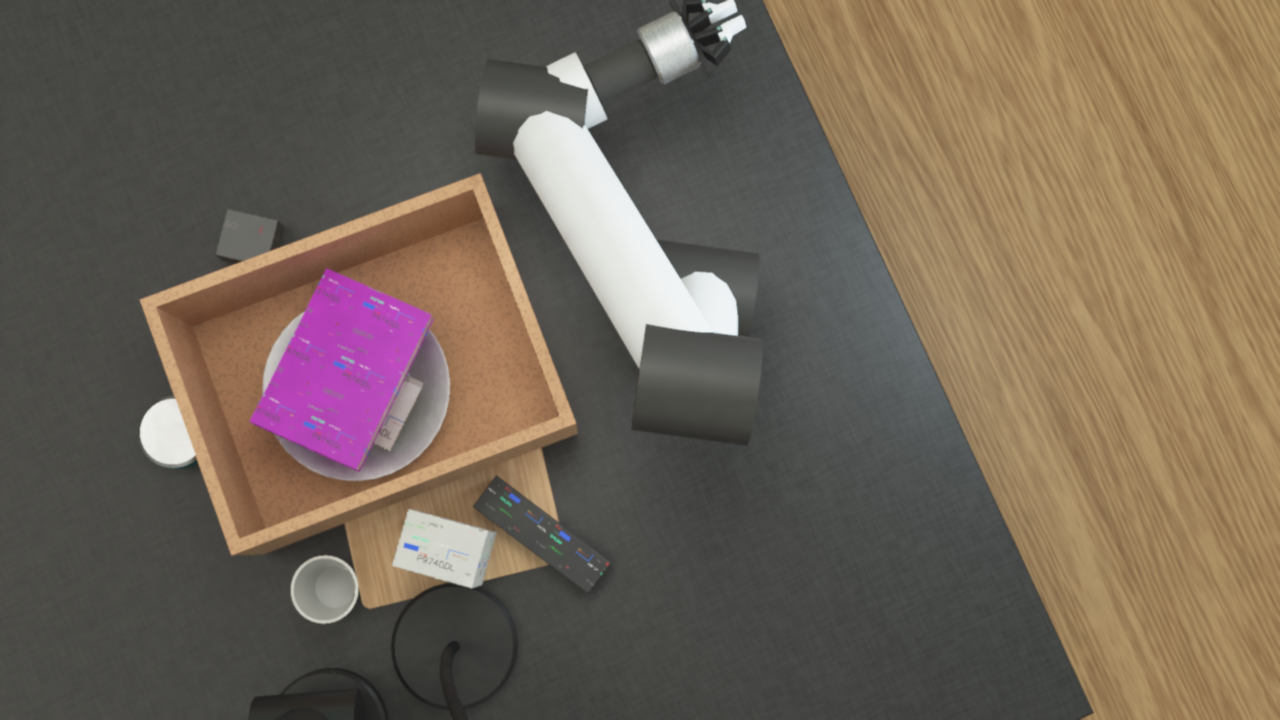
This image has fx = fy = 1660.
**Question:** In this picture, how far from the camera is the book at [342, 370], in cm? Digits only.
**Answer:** 187

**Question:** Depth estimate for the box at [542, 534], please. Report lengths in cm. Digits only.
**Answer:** 194

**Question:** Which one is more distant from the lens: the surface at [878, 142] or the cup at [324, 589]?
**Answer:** surface at [878, 142]

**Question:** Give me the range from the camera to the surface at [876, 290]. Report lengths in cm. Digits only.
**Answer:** 202

